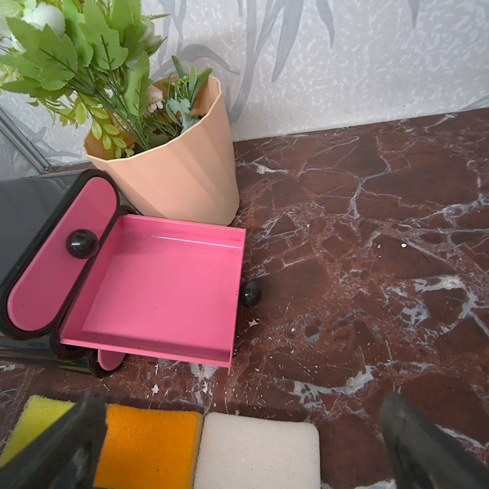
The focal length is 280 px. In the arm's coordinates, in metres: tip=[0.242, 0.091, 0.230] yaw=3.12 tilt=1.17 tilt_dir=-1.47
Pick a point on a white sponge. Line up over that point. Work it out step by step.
White sponge: pixel (255, 454)
Where the gripper would land: (302, 457)
Error right in the picture ≈ -0.042 m
Error up in the picture ≈ 0.002 m
Picture right, in the arm's axes = (cos(yaw), sin(yaw)) = (cos(3.12), sin(3.12)) = (-1.000, 0.022)
Picture up, in the arm's axes = (-sin(yaw), cos(yaw)) = (-0.022, -1.000)
Move = error right × picture right + error up × picture up = -0.042 × (-1.000, 0.022) + 0.002 × (-0.022, -1.000) = (0.042, -0.003) m
New position = tip + move = (0.242, 0.091) + (0.042, -0.003) = (0.284, 0.088) m
Length of the move = √(0.042² + (-0.003)²) = 0.042 m
Lined up already (within 0.02 m)? 0.042 ≥ 0.02, so no
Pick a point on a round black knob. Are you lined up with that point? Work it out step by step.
Round black knob: pixel (82, 241)
Where the gripper would land: (302, 457)
Error right in the picture ≈ -0.190 m
Error up in the picture ≈ 0.162 m
Picture right, in the arm's axes = (cos(yaw), sin(yaw)) = (cos(3.12), sin(3.12)) = (-1.000, 0.022)
Picture up, in the arm's axes = (-sin(yaw), cos(yaw)) = (-0.022, -1.000)
Move = error right × picture right + error up × picture up = -0.190 × (-1.000, 0.022) + 0.162 × (-0.022, -1.000) = (0.186, -0.166) m
New position = tip + move = (0.242, 0.091) + (0.186, -0.166) = (0.428, -0.075) m
Length of the move = √(0.186² + (-0.166)²) = 0.249 m
Lined up (within 0.02 m)? 0.249 ≥ 0.02, so no
